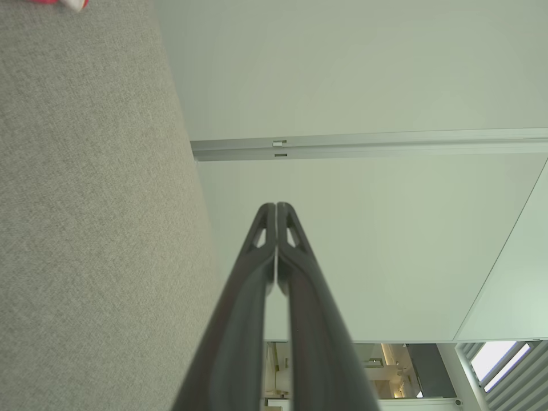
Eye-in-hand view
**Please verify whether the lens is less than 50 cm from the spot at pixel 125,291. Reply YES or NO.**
YES.

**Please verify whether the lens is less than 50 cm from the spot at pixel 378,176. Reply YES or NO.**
NO.

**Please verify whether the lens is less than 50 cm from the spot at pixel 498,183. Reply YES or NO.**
NO.

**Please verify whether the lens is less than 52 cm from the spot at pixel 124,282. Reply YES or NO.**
YES.

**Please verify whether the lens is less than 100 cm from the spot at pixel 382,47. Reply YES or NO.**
YES.

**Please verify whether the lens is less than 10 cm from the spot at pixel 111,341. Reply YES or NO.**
NO.

